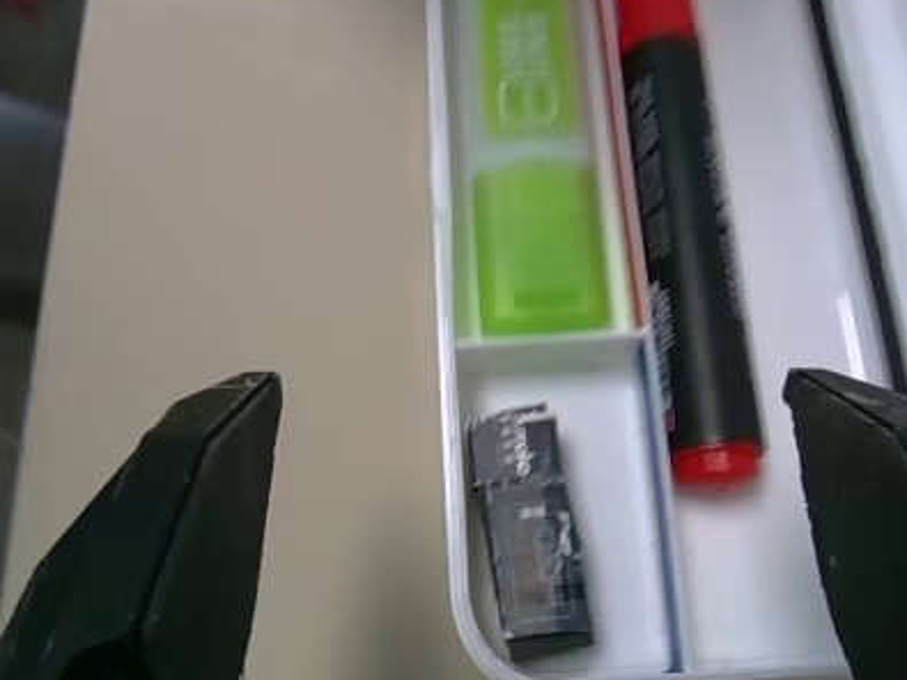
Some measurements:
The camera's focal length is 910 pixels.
Verify: width of the block at pixel (531, 538) > 1.1 inches? Reply YES or NO. NO
